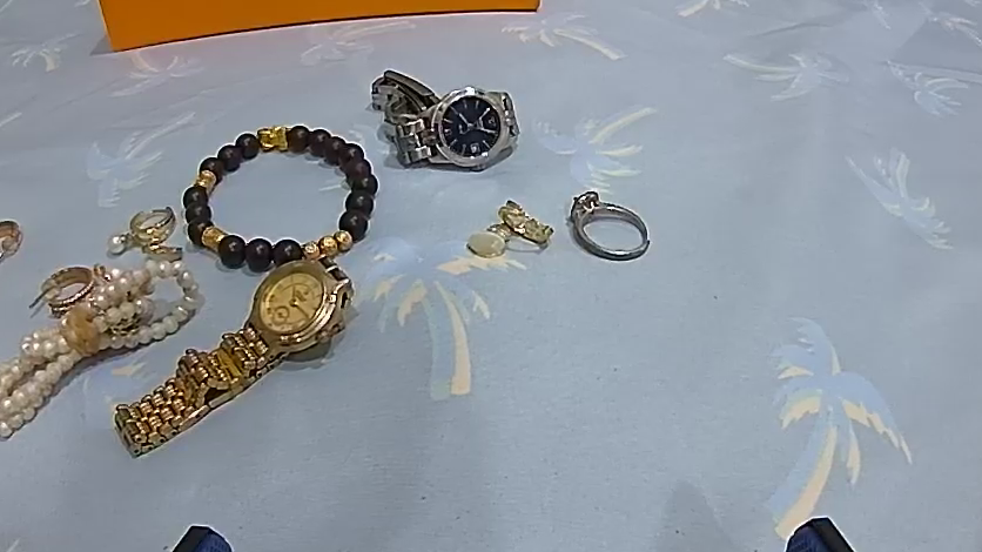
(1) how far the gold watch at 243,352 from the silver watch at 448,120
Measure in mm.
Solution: Around 96mm, point to point.
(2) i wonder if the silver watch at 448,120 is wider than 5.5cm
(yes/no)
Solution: No
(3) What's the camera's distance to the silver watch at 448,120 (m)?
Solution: About 0.212m from the camera.
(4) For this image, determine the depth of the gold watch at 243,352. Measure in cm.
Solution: Close to 16.1cm.
